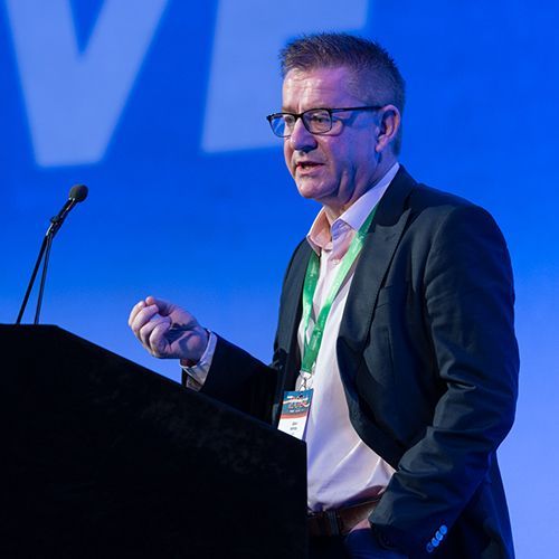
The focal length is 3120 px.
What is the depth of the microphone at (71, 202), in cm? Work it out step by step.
Opposite edges: (86, 186), (46, 235)
True size across the line of sight ≈ 9.3 cm
Size in pixels = √((86 − 46)² + (235 − 186)²) = 63 px
Depth = focal length × true size / size in pixels = 3120 × 9.3 / 63 = 460.6 cm
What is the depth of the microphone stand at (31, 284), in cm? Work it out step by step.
Opposite edges: (47, 236), (17, 324)
True size across the line of sight ≈ 13.4 cm
Size in pixels = √((47 − 17)² + (324 − 236)²) = 93 px
Depth = focal length × true size / size in pixels = 3120 × 13.4 / 93 = 449.5 cm
